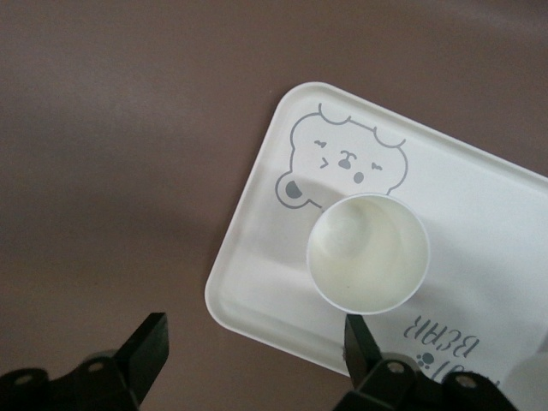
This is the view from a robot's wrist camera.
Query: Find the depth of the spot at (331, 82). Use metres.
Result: 0.273 m
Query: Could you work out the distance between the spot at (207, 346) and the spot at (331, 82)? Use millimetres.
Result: 255 mm
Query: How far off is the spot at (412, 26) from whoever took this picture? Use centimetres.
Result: 26.7 cm
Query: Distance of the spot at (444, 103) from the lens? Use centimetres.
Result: 27.3 cm
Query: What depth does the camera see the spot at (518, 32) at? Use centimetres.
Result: 26.6 cm
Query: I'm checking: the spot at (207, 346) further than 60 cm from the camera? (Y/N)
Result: N
